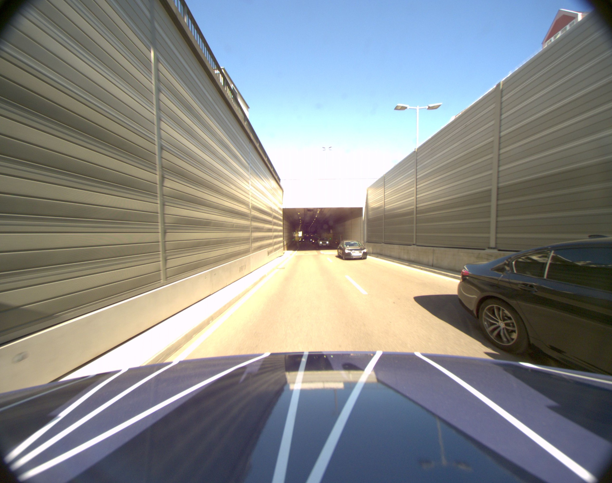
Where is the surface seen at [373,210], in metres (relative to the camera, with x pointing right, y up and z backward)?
(6.02, 2.81, -19.45)

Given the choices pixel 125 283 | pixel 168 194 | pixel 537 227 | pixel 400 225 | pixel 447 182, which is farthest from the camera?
pixel 400 225

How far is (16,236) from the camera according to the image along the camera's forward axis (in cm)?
199

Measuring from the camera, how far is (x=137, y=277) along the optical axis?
11.1 ft

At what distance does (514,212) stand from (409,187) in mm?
6645

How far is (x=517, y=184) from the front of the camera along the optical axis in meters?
5.89

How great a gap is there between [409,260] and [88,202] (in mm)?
12639

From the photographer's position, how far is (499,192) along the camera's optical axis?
6.45 meters

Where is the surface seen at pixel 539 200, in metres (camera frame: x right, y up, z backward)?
(5.72, 1.00, -5.30)

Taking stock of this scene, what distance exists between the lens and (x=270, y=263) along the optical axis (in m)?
14.6

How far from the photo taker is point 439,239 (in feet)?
31.1

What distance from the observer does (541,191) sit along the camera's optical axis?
17.2 ft

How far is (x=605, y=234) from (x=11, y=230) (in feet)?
28.4

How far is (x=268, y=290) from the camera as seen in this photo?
7.53 m

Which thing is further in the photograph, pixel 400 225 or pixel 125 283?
pixel 400 225

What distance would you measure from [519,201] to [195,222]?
8397mm

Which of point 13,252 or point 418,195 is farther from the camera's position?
point 418,195

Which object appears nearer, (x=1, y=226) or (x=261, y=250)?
(x=1, y=226)

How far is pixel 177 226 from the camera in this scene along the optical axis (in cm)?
442

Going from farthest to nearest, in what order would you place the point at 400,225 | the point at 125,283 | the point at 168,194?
the point at 400,225, the point at 168,194, the point at 125,283

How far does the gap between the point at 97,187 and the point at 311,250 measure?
28.0m

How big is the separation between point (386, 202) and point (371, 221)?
408 cm

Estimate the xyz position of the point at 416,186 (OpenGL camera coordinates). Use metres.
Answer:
(5.80, 2.89, -11.41)
